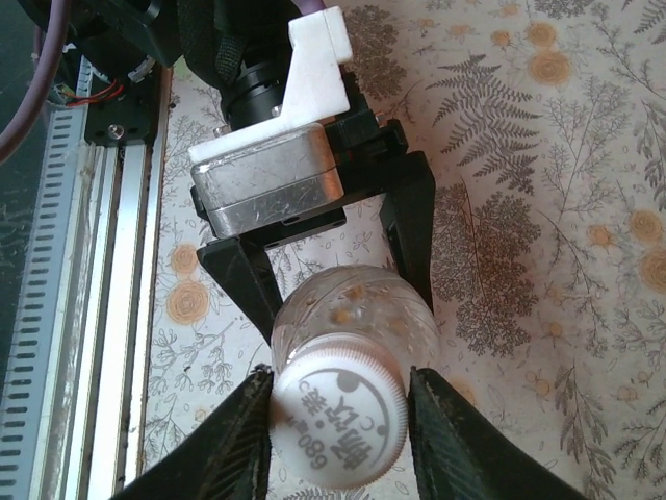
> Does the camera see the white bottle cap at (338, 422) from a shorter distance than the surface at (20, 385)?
Yes
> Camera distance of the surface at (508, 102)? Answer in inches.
15.2 inches
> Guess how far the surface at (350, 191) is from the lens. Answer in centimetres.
17.5 centimetres
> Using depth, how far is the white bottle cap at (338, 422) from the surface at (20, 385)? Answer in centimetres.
38.7 centimetres
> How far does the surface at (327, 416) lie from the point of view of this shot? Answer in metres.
0.086 metres
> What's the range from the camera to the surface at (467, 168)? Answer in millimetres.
371 millimetres
